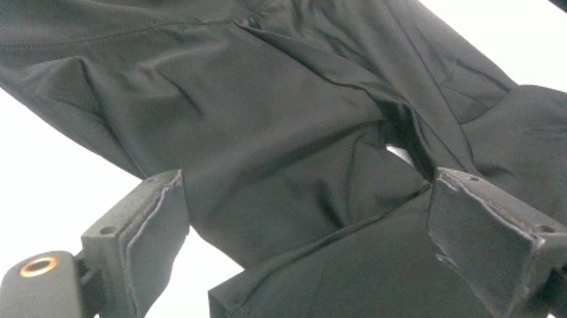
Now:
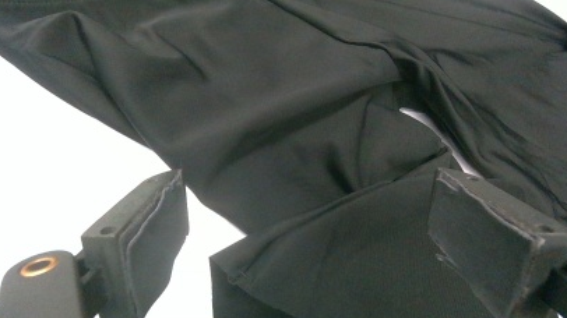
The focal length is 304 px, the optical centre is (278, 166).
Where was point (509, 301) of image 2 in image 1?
on the gripper
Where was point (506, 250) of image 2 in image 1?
on the gripper
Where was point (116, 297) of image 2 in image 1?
on the gripper
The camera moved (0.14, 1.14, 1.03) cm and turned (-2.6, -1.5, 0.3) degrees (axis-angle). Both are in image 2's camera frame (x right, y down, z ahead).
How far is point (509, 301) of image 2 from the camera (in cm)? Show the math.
In image 1: it moves with the camera, so can't triangulate
Depth ≈ 6.6 cm
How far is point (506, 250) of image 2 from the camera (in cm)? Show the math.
In image 1: it moves with the camera, so can't triangulate
Depth ≈ 6.6 cm
